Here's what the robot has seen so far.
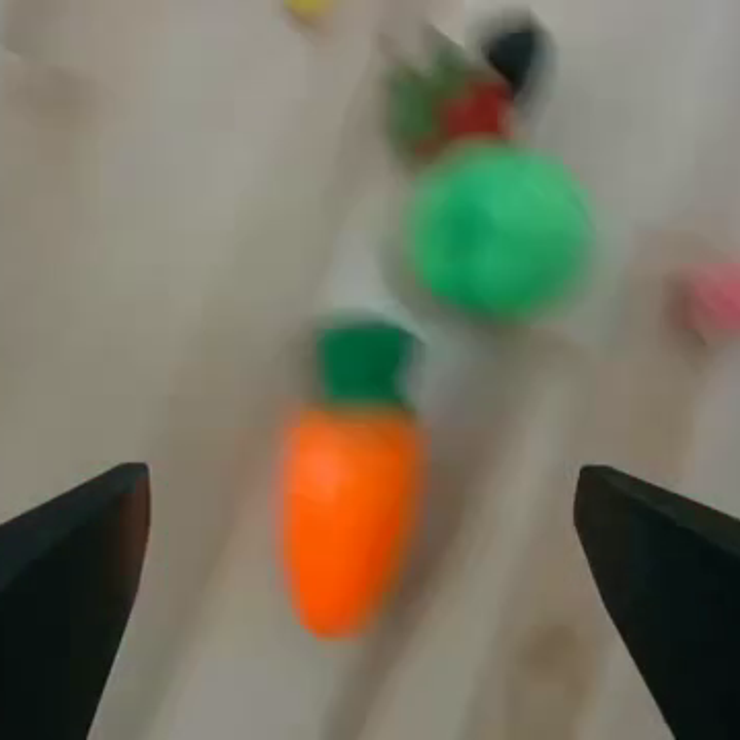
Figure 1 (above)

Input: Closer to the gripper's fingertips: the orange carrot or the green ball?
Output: orange carrot
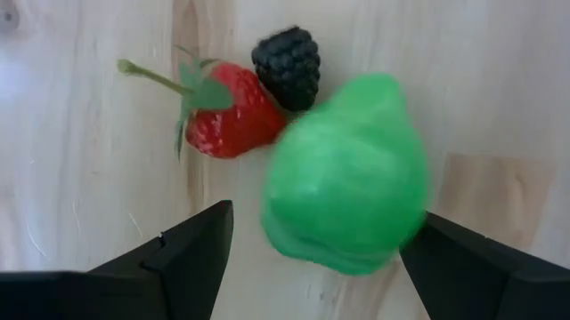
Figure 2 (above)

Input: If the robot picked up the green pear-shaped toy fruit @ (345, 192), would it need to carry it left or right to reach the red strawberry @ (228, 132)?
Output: left
